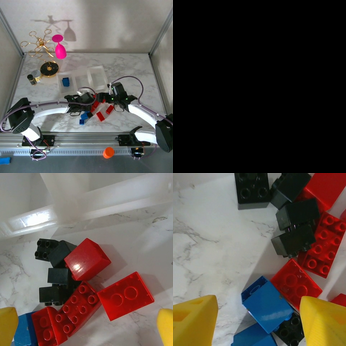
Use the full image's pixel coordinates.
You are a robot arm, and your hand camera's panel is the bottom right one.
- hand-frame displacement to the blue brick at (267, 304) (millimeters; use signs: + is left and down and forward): [-7, +25, +21]
